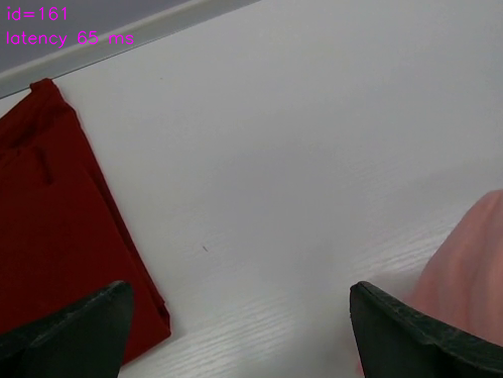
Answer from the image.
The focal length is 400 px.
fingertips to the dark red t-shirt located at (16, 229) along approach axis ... 5.8 inches
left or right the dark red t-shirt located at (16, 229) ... Left
